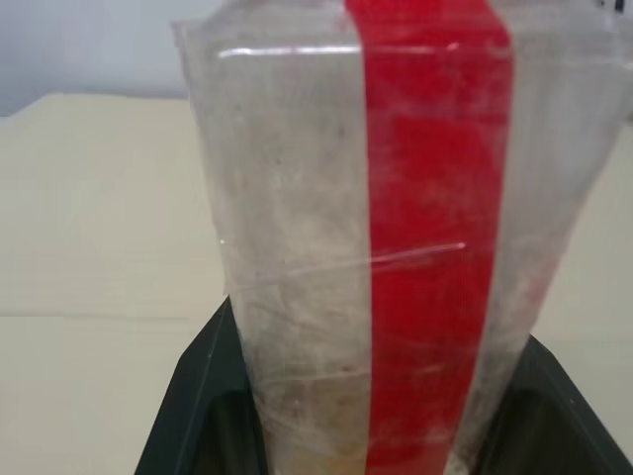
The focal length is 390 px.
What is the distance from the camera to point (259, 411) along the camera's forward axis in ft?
0.21

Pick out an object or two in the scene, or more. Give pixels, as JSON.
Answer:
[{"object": "bottle", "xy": [397, 248]}]

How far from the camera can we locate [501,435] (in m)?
0.06

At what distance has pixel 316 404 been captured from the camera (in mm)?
63

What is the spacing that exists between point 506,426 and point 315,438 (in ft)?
0.10

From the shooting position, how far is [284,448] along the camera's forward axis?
0.212 ft

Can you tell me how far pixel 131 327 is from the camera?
7.90 inches

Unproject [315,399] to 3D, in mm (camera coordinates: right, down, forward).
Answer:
(0, 26, 63)

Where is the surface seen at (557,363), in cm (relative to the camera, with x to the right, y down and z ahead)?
(4.3, 2.2, 6.9)

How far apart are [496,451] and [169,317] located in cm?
17.9

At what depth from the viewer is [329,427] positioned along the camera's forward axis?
0.06m

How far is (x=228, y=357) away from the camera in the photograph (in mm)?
64

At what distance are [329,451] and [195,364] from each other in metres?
0.03

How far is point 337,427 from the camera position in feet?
0.20
